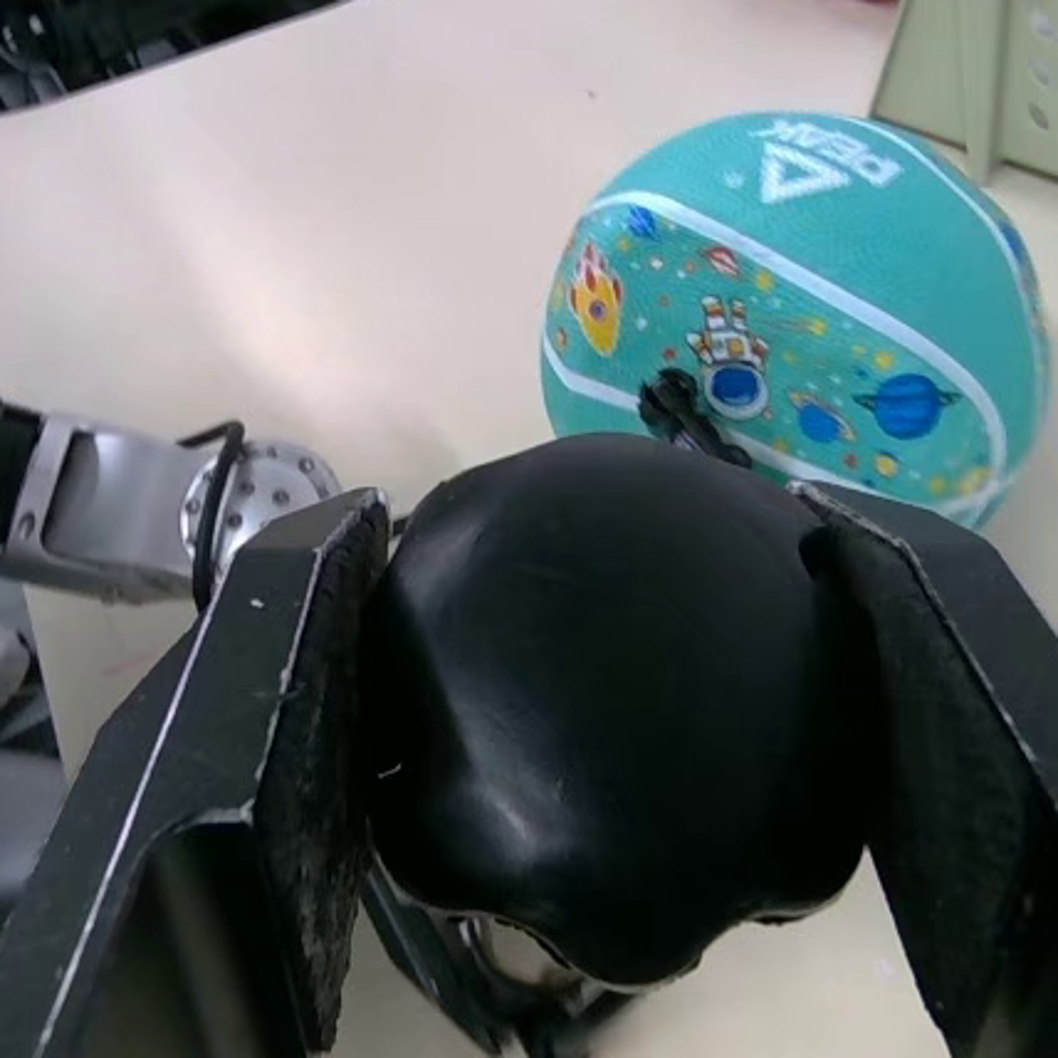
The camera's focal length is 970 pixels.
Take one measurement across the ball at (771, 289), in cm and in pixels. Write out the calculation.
Physical size ≈ 15.3 cm
Endpoints: (566, 244), (1049, 352)
Apparent size = √((1049 − 566)² + (352 − 244)²) = 495 px
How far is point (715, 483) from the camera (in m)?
0.089
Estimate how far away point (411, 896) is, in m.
0.076
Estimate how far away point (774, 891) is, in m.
0.071
